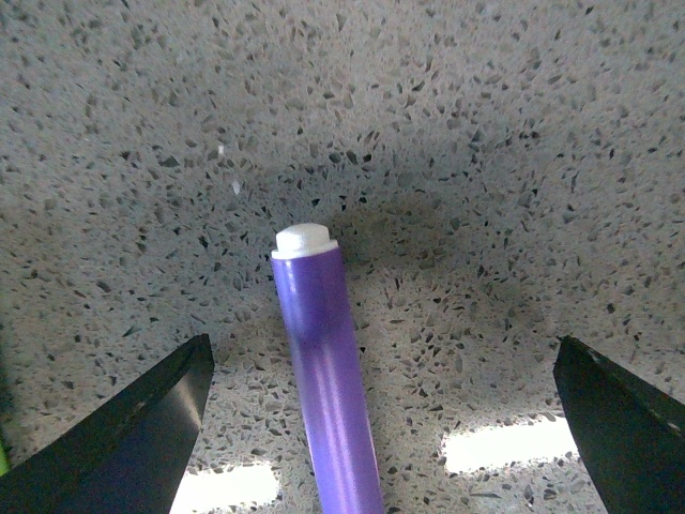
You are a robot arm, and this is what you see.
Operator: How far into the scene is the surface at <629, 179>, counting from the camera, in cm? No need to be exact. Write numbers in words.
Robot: ten centimetres
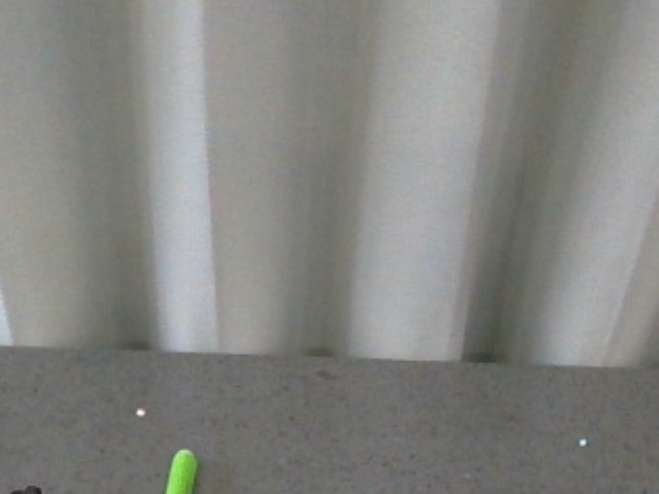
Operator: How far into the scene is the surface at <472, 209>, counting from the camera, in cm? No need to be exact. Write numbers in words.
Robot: fifty-nine centimetres
